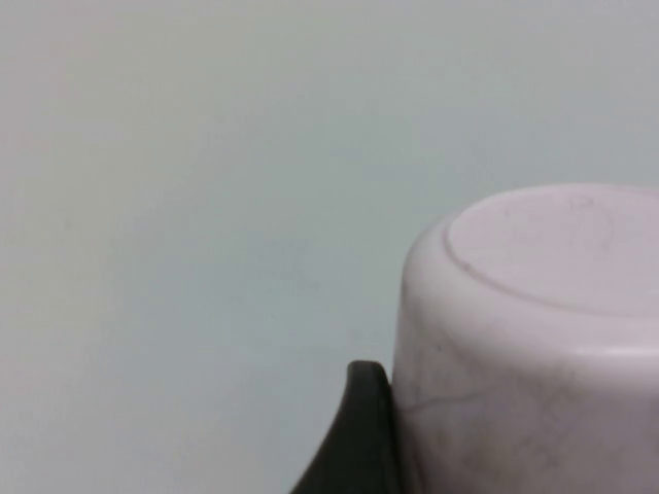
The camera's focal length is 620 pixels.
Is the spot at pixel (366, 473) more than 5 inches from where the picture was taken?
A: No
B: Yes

A

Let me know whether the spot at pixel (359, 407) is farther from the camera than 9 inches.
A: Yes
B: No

B

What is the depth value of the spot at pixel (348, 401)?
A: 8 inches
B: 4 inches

B

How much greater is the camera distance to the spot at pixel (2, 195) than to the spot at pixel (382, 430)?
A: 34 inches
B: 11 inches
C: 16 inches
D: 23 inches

C

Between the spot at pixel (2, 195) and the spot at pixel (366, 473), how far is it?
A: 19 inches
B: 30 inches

A

